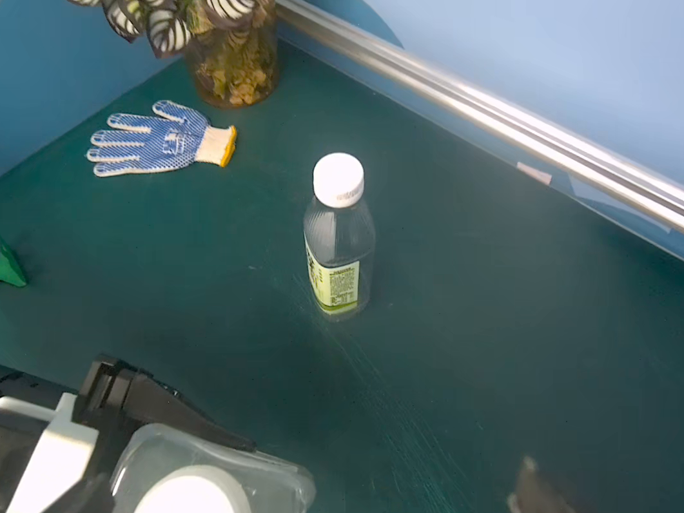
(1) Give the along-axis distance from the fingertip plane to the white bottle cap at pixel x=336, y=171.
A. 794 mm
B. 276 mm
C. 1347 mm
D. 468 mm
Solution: B
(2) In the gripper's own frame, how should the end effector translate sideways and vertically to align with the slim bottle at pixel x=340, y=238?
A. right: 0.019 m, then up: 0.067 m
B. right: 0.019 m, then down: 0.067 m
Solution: B
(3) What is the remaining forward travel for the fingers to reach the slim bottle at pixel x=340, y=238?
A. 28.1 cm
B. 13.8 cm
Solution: A
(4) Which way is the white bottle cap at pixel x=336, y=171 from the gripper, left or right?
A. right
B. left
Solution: A
